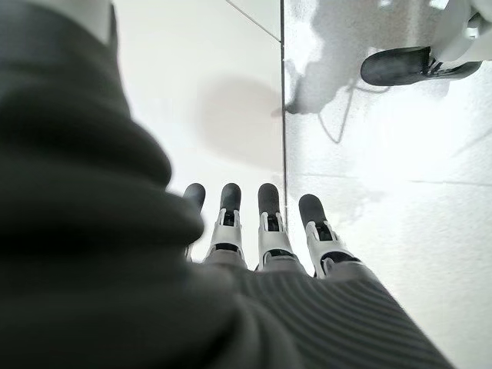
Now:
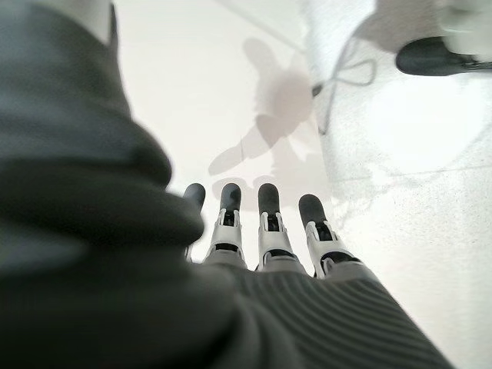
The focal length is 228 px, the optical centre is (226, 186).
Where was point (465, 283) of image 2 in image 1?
[391, 287]
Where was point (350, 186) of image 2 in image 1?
[304, 181]
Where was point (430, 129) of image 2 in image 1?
[383, 138]
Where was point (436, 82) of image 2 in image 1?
[396, 94]
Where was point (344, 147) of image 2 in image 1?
[305, 144]
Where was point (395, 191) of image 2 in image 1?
[343, 192]
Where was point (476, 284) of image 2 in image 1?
[401, 289]
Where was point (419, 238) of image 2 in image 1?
[357, 239]
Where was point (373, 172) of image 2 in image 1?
[327, 171]
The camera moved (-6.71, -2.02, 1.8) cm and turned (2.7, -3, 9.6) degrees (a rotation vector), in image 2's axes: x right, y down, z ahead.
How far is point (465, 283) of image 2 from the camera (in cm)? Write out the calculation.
Match in image 1: (391, 287)
Lens distortion: too large to triangulate
Estimated depth ≈ 46.9 cm
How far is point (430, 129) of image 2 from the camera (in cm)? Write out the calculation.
Match in image 1: (383, 138)
Lens distortion: small
Without the rotation = (383, 138) rotated by (-2.7, 3, -9.6) degrees = (389, 120)
Shift in x = 389 - 430 = -41 px
Pixels from centre = 389 - 226 = 163 px
Depth = (focal length · move right - pixels from centre · move ahead) / shift = (228 · (-6.71) - 163 · 1.8) / (-41) = (-1529.88 - 293.4) / (-41) = -1823.28 / (-41) = 44.5 cm
